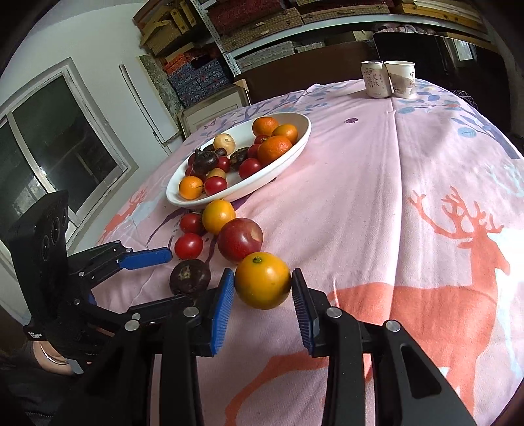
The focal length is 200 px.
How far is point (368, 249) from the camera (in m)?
0.14
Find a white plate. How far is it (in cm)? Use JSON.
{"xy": [242, 135], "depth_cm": 39.0}
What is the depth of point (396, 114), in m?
0.26
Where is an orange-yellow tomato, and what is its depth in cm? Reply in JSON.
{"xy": [262, 278], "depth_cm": 11.2}
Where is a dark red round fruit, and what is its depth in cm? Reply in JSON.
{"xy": [241, 237], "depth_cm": 16.6}
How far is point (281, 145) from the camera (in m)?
0.23
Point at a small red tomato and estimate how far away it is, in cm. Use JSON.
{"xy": [190, 244], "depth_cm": 20.5}
